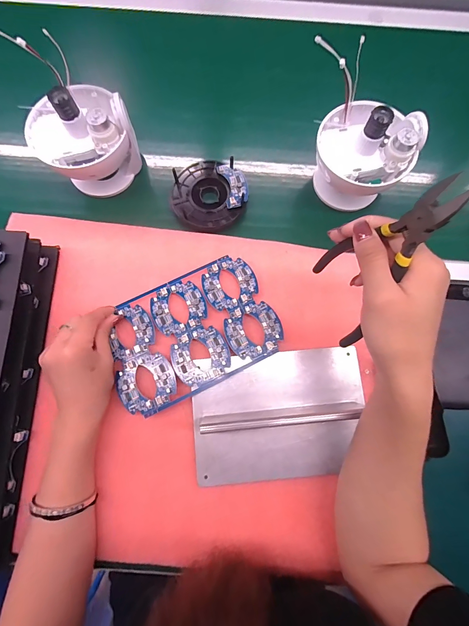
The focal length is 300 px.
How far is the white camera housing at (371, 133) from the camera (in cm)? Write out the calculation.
Edges: (363, 35), (362, 209)
Actual span ≈ 22.0 cm
Span in pixels = √((363 - 362)² + (209 - 35)²) = 174 px
Depth = focal length · actual span / span in pixels = 300 · 22.0 / 174 = 37.9 cm
